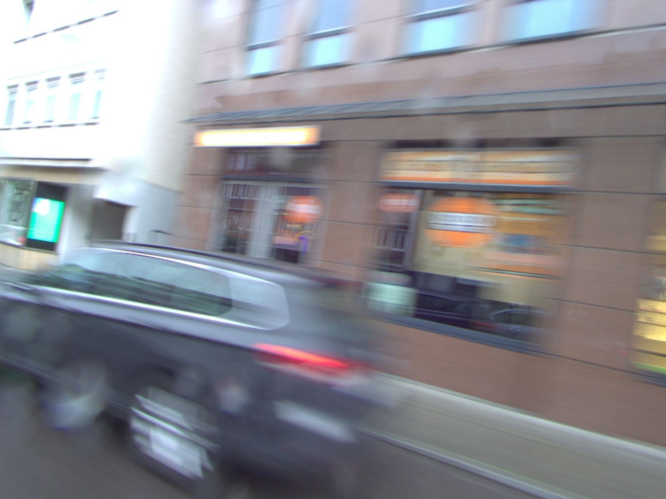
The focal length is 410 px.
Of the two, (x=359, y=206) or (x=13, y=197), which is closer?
(x=359, y=206)

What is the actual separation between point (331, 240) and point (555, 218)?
10.6 ft

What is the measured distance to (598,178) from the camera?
5.11 metres

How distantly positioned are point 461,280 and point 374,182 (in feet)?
6.47

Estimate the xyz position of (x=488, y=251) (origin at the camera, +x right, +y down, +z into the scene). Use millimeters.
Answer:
(2157, 27, 5791)

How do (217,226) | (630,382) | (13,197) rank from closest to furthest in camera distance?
(630,382), (217,226), (13,197)

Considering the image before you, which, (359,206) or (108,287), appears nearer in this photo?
(108,287)

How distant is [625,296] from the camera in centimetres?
484

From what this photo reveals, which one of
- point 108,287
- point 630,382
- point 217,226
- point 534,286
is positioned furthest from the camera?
point 217,226

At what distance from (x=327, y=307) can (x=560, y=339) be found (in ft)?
12.2

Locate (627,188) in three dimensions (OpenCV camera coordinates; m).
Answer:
(3.46, -0.69, 4.98)

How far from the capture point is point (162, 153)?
1162cm

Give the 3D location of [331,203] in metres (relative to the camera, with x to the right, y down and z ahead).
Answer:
(-0.03, -0.75, 6.94)

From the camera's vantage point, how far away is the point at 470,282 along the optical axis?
593 cm

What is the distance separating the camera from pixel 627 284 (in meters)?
4.85

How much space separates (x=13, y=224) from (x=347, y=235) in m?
12.5

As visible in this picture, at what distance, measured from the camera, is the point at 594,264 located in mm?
5031

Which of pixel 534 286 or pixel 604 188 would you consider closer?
pixel 604 188

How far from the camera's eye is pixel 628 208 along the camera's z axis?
495 centimetres

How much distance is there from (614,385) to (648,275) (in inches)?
49.6

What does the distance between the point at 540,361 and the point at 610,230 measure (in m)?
1.73

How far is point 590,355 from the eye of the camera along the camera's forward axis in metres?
4.94

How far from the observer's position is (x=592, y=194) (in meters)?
5.13
